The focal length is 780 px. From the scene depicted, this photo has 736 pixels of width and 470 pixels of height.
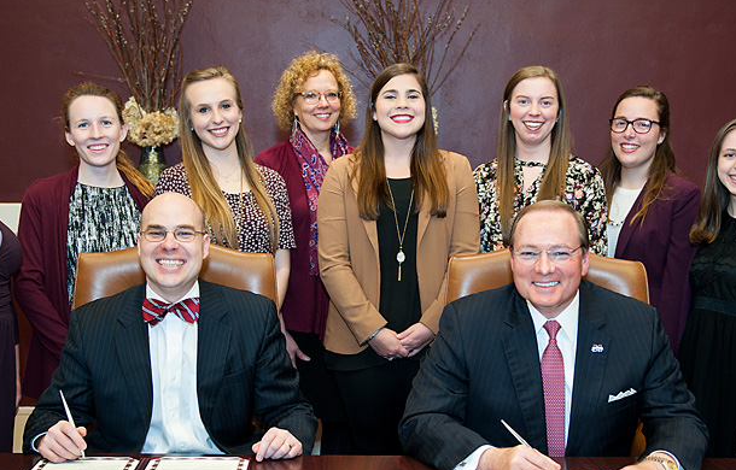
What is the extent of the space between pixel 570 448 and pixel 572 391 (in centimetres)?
15

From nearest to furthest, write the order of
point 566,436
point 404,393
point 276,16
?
1. point 566,436
2. point 404,393
3. point 276,16

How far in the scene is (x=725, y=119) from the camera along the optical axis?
15.8 ft

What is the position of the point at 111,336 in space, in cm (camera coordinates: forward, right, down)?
(209, -71, 28)

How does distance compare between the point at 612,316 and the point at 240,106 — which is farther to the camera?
the point at 240,106

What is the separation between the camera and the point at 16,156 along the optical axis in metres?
4.63

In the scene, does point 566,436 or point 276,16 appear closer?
point 566,436

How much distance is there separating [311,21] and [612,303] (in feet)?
10.1

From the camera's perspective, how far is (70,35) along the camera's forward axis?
457cm

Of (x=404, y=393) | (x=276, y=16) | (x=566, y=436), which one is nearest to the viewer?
(x=566, y=436)

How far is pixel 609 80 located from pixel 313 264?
2.44 meters

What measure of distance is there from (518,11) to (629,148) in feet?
5.66

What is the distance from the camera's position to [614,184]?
3372 mm

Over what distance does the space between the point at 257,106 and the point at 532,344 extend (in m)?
3.09

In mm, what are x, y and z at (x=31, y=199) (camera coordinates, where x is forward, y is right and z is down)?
(2910, -1289, -137)

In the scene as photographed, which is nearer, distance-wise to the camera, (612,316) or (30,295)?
(612,316)

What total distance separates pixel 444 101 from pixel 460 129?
0.19m

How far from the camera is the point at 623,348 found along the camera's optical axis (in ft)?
6.69

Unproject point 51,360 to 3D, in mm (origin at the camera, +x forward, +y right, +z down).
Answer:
(2908, -1217, 485)

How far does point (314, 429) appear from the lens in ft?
6.72

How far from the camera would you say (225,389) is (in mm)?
2124

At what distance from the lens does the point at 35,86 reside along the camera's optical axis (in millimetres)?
4599

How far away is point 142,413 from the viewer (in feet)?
6.77
